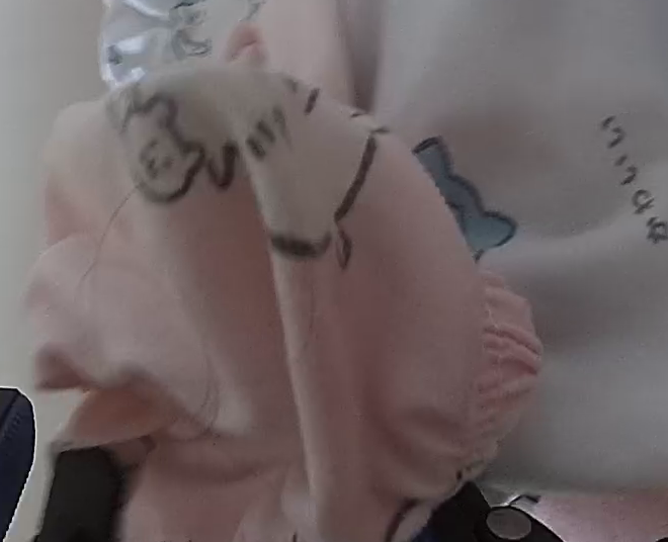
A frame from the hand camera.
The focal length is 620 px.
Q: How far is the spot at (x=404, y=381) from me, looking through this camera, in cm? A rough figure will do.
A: That's 8 centimeters.
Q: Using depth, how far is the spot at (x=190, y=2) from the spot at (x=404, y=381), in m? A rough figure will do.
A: Around 0.21 meters.
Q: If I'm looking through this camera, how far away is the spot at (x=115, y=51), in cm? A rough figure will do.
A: 26 centimeters, roughly.
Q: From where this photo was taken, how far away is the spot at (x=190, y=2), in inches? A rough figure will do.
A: 9 inches, roughly.
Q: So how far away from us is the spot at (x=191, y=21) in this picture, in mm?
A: It's about 235 millimeters away.
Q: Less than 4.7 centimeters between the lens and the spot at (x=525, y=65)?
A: No
